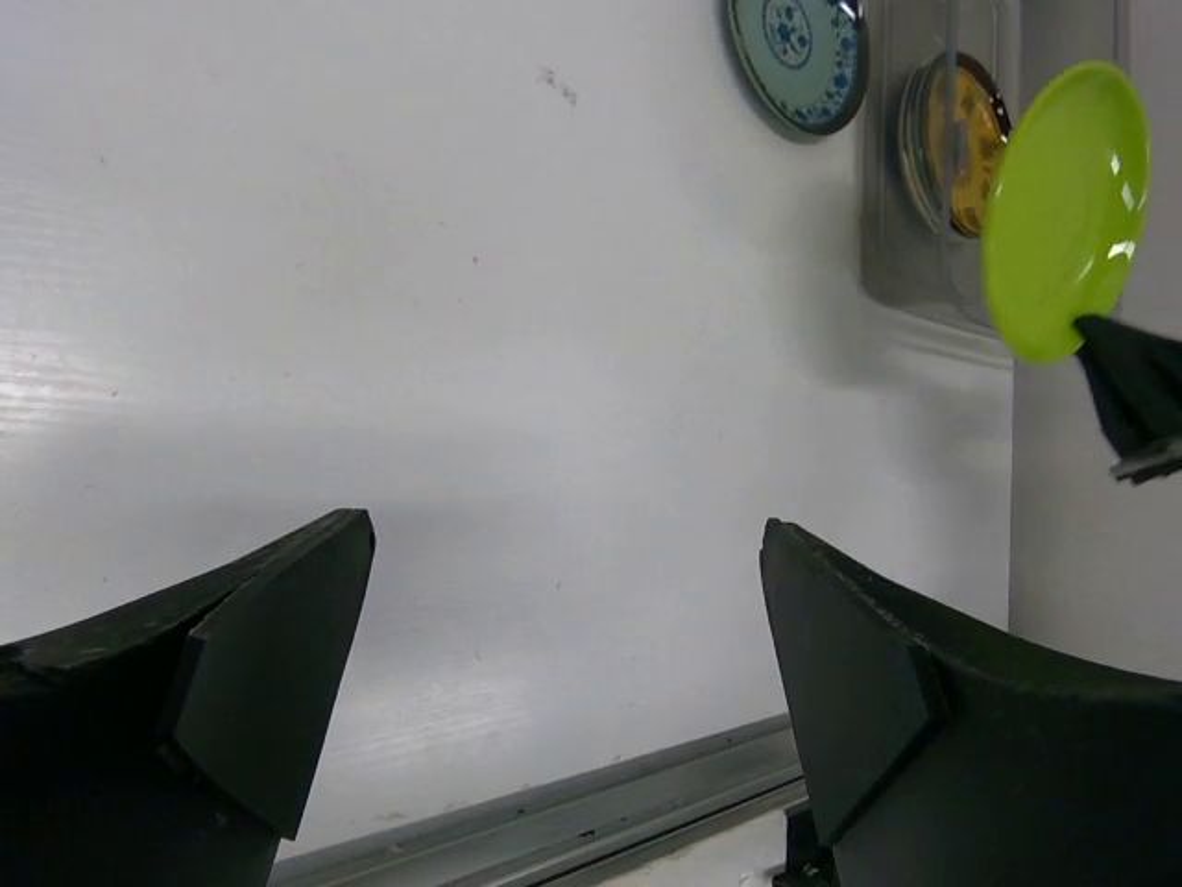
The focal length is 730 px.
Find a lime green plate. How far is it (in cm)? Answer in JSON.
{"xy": [1064, 217], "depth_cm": 41.2}
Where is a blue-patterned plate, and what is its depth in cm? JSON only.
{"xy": [802, 47], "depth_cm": 51.5}
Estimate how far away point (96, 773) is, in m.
0.069
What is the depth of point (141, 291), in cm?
28.2
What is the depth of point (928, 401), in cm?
62.3
